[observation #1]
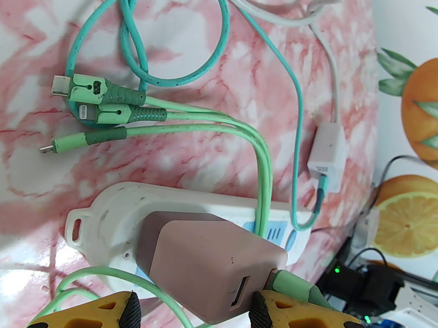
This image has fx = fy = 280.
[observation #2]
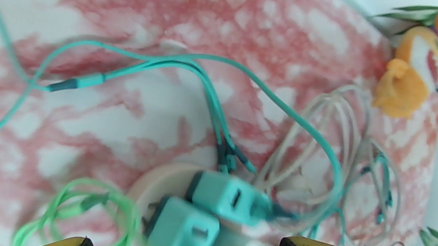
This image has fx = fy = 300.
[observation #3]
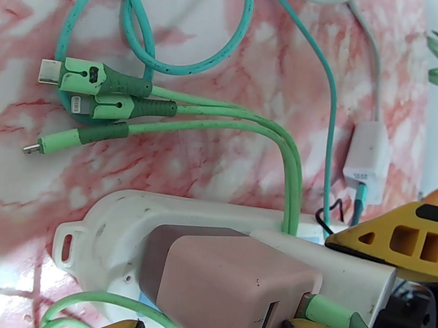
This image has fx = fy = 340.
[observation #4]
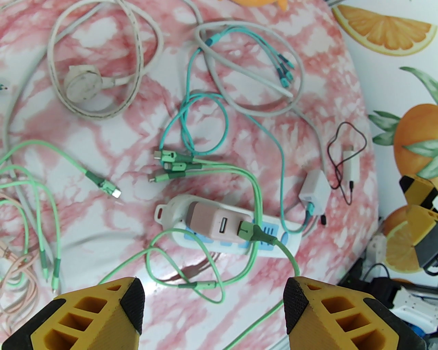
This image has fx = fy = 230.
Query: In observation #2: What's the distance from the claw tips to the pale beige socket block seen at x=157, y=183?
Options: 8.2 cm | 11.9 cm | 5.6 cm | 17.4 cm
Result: 11.9 cm
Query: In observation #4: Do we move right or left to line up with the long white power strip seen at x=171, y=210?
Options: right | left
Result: left
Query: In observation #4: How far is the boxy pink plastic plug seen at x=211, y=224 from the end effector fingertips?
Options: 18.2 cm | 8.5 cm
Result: 8.5 cm
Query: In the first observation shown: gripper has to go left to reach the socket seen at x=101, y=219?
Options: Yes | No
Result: Yes
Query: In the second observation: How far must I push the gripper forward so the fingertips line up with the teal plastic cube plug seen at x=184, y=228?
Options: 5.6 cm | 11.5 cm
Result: 5.6 cm
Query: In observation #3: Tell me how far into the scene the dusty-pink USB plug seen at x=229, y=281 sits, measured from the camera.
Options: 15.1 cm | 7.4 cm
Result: 7.4 cm
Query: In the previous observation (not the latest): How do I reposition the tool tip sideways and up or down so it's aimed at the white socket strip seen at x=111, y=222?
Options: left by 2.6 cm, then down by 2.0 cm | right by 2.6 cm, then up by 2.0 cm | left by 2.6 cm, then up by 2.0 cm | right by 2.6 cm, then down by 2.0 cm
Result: left by 2.6 cm, then up by 2.0 cm
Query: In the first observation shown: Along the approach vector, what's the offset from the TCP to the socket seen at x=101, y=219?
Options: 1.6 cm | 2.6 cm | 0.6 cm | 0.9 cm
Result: 2.6 cm
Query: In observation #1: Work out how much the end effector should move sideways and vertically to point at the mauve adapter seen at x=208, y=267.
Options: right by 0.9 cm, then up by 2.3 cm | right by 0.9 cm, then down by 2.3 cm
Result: right by 0.9 cm, then up by 2.3 cm
